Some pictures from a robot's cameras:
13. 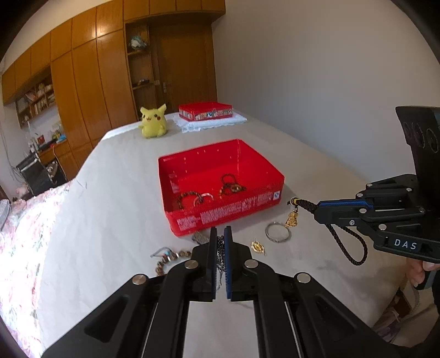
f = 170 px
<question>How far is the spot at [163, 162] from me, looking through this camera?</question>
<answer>45.5 cm</answer>
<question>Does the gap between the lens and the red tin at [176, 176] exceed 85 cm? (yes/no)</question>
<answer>No</answer>
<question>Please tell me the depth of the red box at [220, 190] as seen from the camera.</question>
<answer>41.4 cm</answer>
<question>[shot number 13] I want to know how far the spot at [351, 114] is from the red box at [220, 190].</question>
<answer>99.8 cm</answer>
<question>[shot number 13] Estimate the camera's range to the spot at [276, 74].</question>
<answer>123.0 cm</answer>
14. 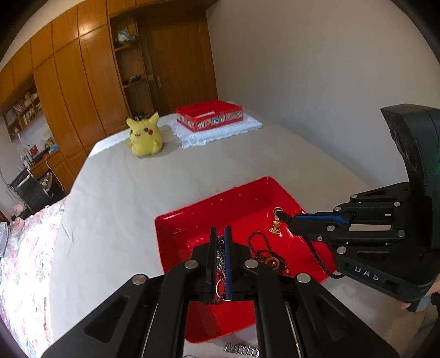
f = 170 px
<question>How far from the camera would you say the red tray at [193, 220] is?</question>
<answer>33.8 cm</answer>
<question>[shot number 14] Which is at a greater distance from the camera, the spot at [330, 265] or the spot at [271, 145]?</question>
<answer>The spot at [271, 145]</answer>
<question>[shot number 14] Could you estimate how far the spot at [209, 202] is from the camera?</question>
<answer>32.8 cm</answer>
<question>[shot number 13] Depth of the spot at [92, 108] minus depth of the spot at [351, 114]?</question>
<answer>77.5 cm</answer>
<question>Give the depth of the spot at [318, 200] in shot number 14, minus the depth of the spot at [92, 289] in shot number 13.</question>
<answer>15.9 cm</answer>
